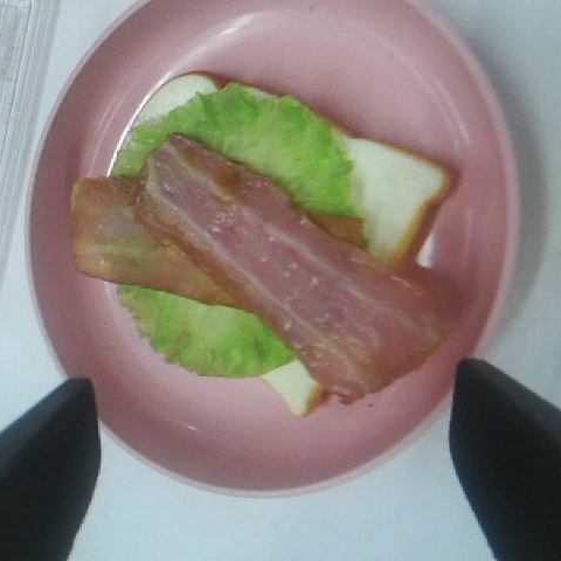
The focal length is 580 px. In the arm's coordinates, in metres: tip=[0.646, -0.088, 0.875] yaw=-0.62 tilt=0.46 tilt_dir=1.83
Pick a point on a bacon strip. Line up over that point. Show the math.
Bacon strip: at (360, 324)
Going straight down, the gripper lands at: (349, 328)
Error right in the picture ≈ 0.004 m
Error up in the picture ≈ 0.002 m
Picture right, in the arm's axes = (cos(yaw), sin(yaw)) = (cos(-0.62), sin(-0.62)) = (0.814, -0.581)
Picture up, in the arm's axes = (-sin(yaw), cos(yaw)) = (0.581, 0.814)
Move = error right * picture right + error up * picture up = 0.004 * (0.814, -0.581) + 0.002 * (0.581, 0.814) = (0.004, -0.001) m
New position = tip + move = (0.646, -0.088) + (0.004, -0.001) = (0.650, -0.089) m
Distance to move = sqrt(0.004^2 + (-0.001)^2) = 0.004 m
Lined up before moving (within 0.02 m)? 0.004 < 0.02, so yes
